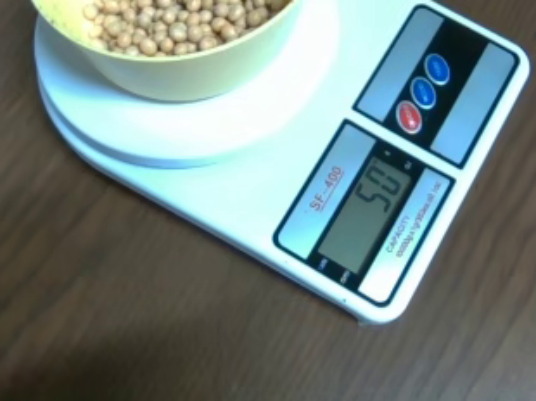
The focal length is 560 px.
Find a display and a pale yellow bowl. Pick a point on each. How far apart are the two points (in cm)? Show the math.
Display: pixel (382, 185), depth ≈ 24.4 cm
Pale yellow bowl: pixel (191, 76), depth ≈ 21.5 cm
Difference in the image plane ≈ 9.0 cm
Depth difference = 24.4 - 21.5 = 2.9 cm
Straight-line distance = √(difference in the image plane² + depth difference²) = √(9.0² + 2.9²) = 9.5 cm
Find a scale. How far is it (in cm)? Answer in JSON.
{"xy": [317, 163], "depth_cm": 24.7}
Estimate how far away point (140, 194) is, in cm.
26.0
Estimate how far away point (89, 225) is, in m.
0.269
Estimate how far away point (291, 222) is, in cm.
24.1
